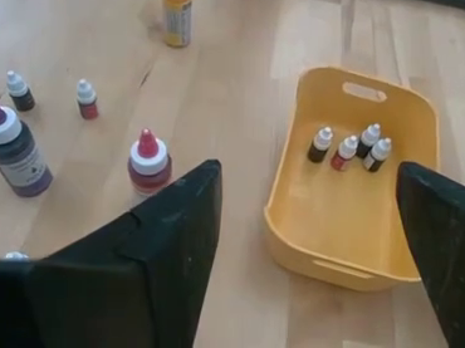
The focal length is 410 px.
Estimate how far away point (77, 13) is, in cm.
53.4
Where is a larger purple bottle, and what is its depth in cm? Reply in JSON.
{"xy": [6, 136], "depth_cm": 31.0}
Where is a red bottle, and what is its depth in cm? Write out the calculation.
Location: (148, 161)
Endpoints: (128, 168), (169, 155)
Size in pixels = √((169 - 128)² + (168 - 155)²) = 43 px
True size ≈ 3.2 cm
Distance = focal length · true size / size in pixels = 410 · 3.2 / 43 = 30.5 cm
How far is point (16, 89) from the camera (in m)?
0.406
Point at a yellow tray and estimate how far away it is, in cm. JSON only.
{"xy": [336, 234], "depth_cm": 39.5}
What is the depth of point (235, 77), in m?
0.508
